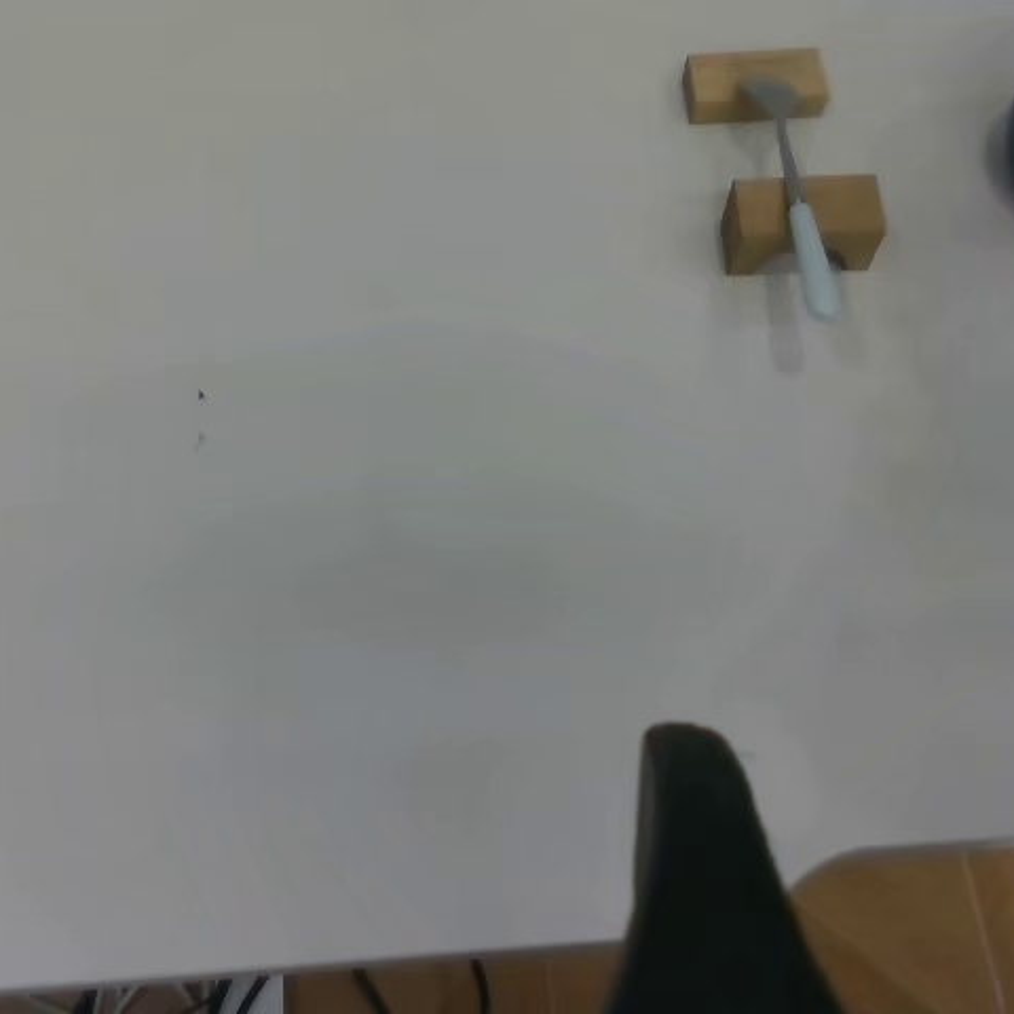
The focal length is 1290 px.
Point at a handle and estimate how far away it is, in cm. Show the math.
Location: (818, 275)
Edge pixels: (804, 201), (826, 319)
Apparent size = sqrt((826 - 804)**2 + (319 - 201)**2) = 120 px
Physical size ~ 5.1 cm
Depth = focal length * physical size / apparent size = 1290 * 5.1 / 120 = 54.8 cm
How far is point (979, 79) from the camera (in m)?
0.609
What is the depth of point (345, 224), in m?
0.587
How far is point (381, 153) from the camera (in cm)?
60.4
